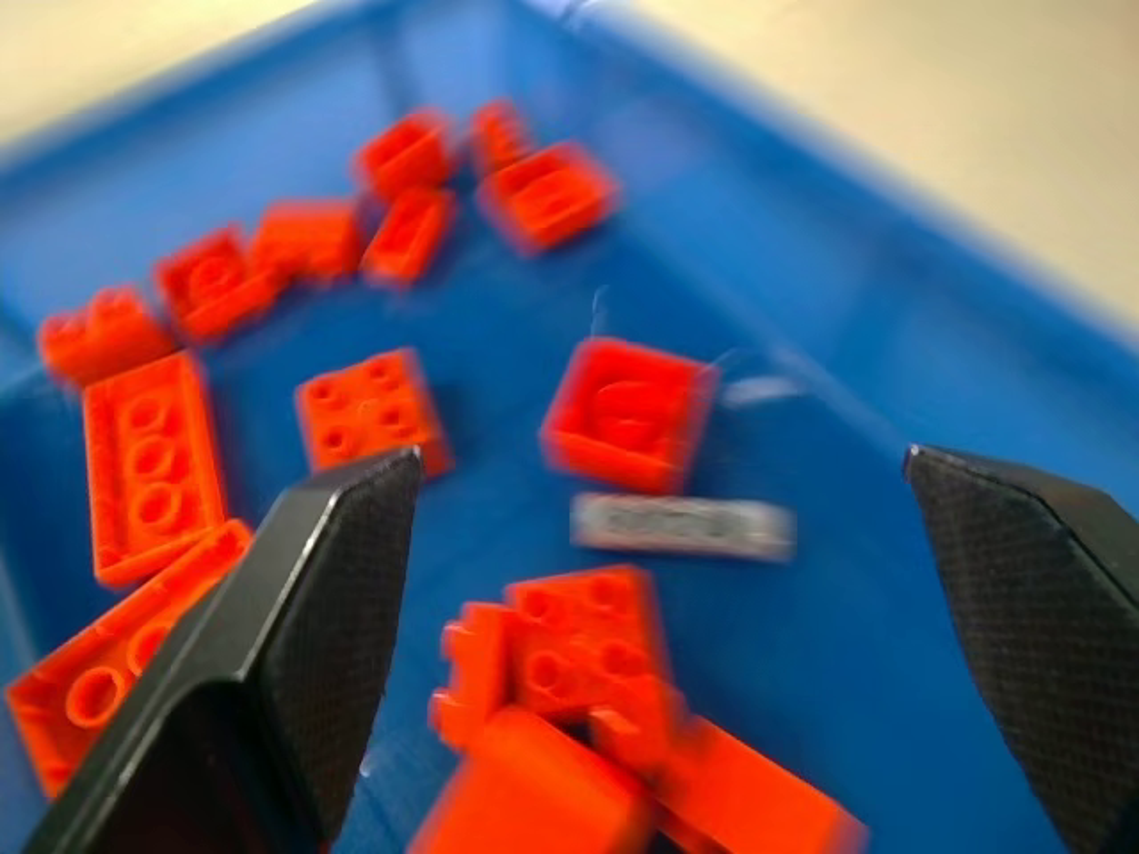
What distance separates the orange square brick @ 625,411 from the camera? A rough figure will do. Say it as you would aloud. Eighteen centimetres.
How wide is the orange square brick @ 625,411, so I know how far to open the claw? A rough figure will do. Say it as you would aloud. Four centimetres.
Could you estimate how far the battery @ 682,523 is from the camera? A rough figure will do. Say it as you would aloud. Seventeen centimetres.
